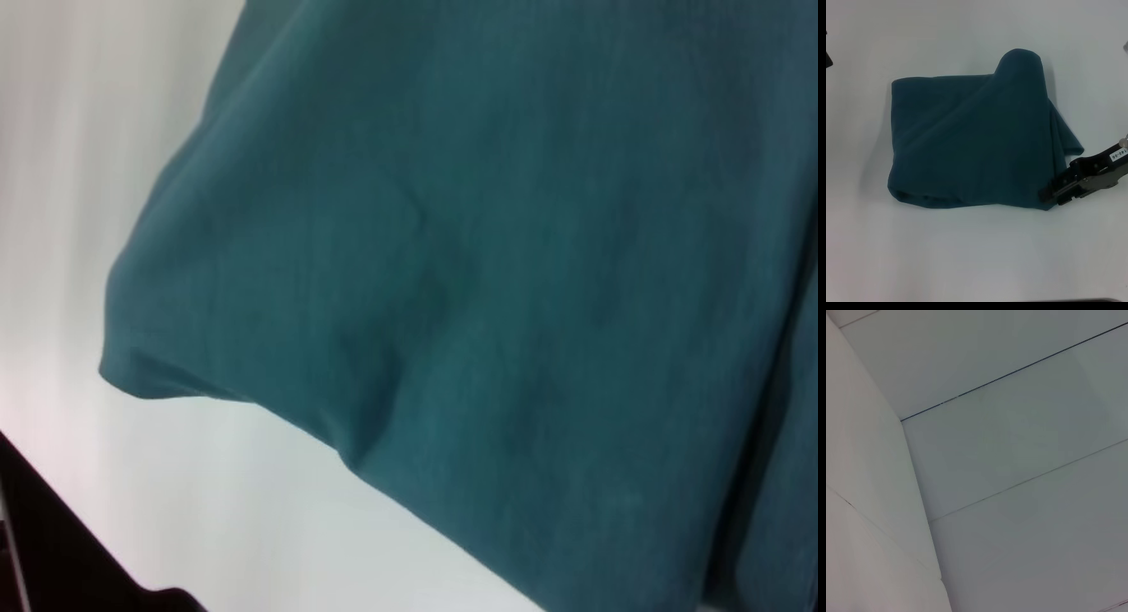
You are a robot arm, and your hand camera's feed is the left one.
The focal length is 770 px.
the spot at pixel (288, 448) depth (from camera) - 13.2 inches
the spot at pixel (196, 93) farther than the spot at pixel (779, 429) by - 8.7 inches
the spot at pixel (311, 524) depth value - 12.6 inches
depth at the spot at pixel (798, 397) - 7.0 inches
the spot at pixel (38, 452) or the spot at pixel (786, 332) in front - the spot at pixel (786, 332)
